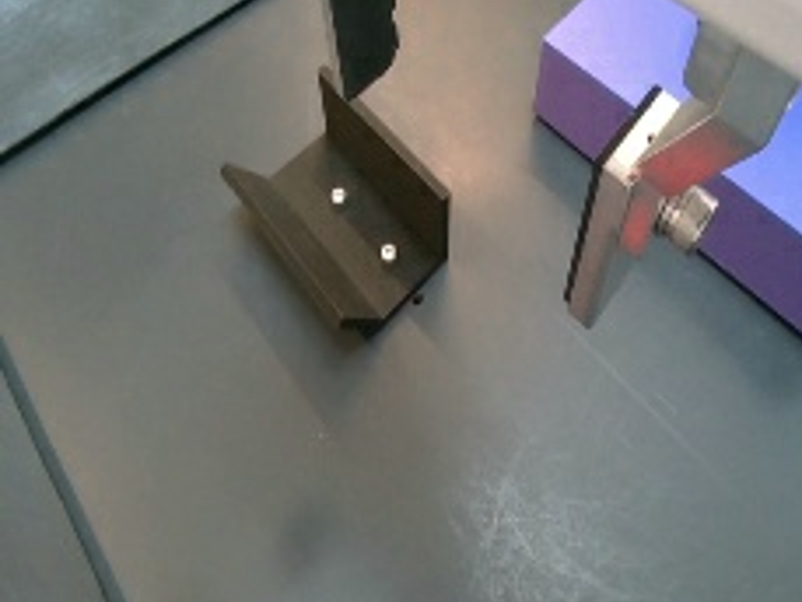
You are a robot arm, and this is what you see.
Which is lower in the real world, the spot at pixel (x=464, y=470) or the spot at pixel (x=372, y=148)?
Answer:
the spot at pixel (x=464, y=470)
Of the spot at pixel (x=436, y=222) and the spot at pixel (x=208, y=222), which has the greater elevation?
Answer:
the spot at pixel (x=436, y=222)
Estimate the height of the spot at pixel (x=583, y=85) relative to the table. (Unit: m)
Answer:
approx. 0.044 m
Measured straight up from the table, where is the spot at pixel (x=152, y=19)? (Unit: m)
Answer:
approx. 0.019 m
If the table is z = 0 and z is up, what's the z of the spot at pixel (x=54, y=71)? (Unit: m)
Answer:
approx. 0.021 m
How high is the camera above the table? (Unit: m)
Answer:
approx. 0.291 m
